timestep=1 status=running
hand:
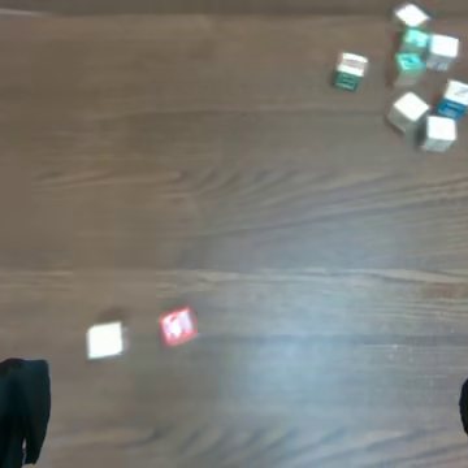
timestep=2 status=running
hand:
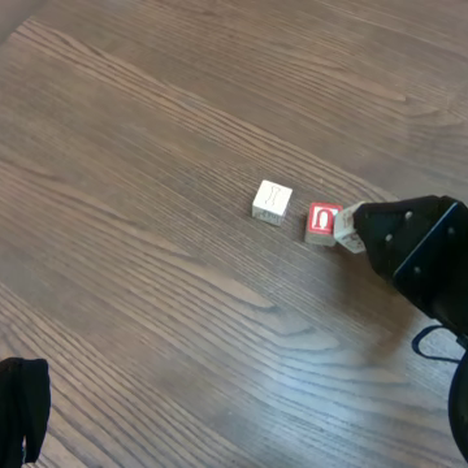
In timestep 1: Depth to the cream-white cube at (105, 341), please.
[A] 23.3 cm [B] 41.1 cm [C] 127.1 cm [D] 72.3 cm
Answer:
B
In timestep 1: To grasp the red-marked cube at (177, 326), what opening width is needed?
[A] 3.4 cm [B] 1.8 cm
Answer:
A
